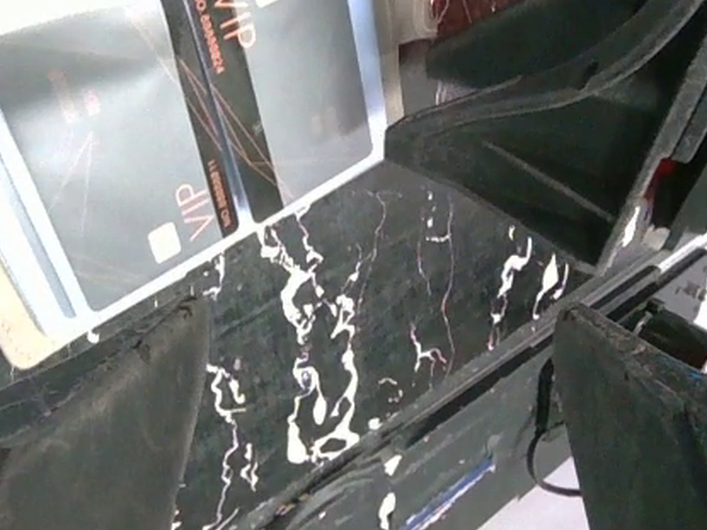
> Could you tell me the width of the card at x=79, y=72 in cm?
The card at x=79, y=72 has a width of 4.6 cm.
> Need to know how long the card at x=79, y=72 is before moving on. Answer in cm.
Lengthwise, the card at x=79, y=72 comes in at around 7.9 cm.
